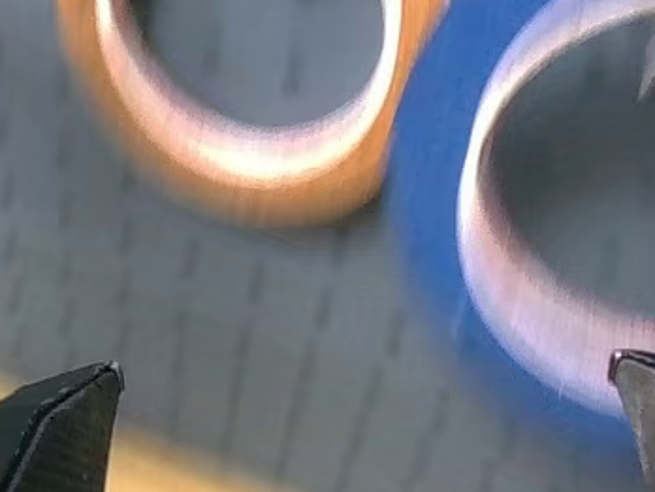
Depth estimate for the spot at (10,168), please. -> 24.4 cm
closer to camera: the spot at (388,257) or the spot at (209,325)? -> the spot at (388,257)
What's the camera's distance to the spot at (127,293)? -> 25.6 cm
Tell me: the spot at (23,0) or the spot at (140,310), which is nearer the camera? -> the spot at (23,0)
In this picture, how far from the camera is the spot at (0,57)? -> 22.4 cm
